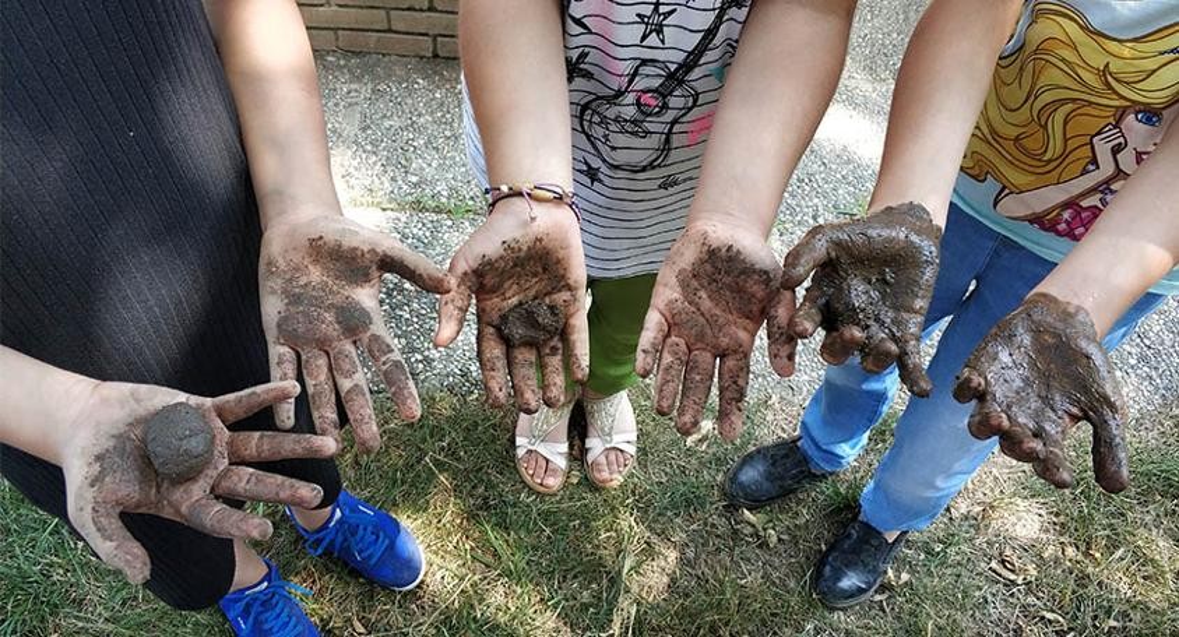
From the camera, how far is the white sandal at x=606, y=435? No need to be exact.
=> 142 centimetres.
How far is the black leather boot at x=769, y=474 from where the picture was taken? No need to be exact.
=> 138 centimetres.
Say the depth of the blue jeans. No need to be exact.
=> 112 centimetres.
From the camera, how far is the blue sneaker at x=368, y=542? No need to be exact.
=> 125 centimetres.
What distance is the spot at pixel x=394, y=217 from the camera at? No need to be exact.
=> 169 centimetres.
